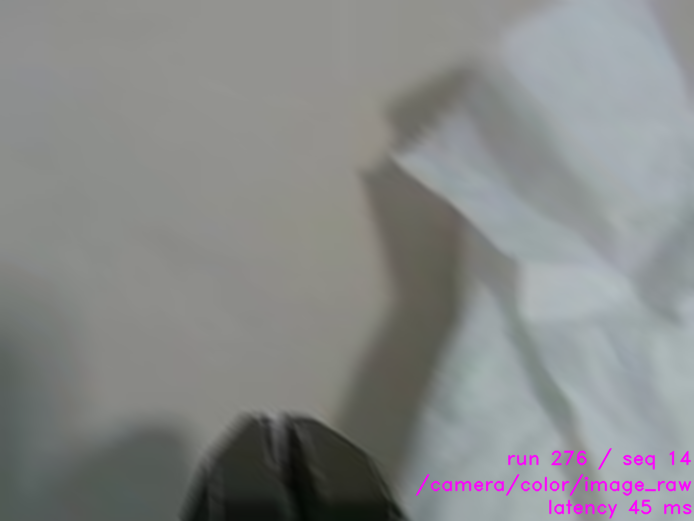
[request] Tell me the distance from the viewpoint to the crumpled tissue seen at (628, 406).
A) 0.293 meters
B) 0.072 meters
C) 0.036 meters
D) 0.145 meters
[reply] D) 0.145 meters
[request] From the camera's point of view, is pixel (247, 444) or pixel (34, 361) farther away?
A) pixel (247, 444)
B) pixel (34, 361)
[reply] B) pixel (34, 361)
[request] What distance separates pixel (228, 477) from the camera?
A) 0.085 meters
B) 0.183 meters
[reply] A) 0.085 meters
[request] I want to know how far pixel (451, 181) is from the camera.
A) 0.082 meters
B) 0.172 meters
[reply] B) 0.172 meters
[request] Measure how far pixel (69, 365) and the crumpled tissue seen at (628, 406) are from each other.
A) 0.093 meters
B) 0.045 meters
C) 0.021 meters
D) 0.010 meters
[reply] A) 0.093 meters
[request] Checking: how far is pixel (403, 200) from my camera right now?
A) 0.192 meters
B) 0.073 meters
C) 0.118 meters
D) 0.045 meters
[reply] A) 0.192 meters
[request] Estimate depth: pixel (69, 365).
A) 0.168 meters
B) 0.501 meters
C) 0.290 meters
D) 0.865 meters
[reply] A) 0.168 meters
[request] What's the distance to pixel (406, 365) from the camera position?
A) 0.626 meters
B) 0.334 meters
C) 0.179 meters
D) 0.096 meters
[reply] C) 0.179 meters
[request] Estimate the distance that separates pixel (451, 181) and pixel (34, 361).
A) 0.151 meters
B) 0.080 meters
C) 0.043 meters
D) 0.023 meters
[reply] B) 0.080 meters
